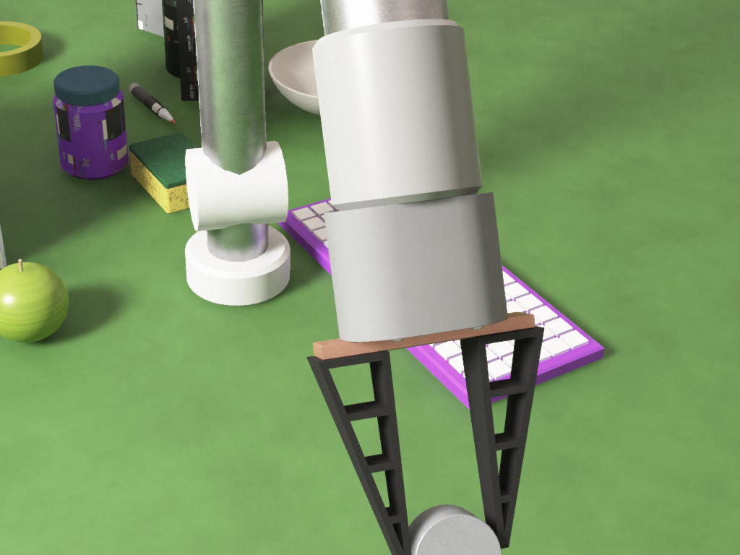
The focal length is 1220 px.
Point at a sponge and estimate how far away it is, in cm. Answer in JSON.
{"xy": [162, 169], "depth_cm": 113.3}
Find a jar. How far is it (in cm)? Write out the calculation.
Position in the image: (90, 122)
Edge pixels: (85, 66), (94, 179)
Apparent size = √((94 - 85)² + (179 - 66)²) = 113 px
Physical size ≈ 10.7 cm
Depth = focal length · physical size / apparent size = 1220 · 10.7 / 113 = 115.5 cm
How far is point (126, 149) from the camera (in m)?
1.186
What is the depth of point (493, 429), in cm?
50.8
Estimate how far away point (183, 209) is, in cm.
113.6
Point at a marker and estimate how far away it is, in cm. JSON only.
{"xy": [150, 102], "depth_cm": 129.0}
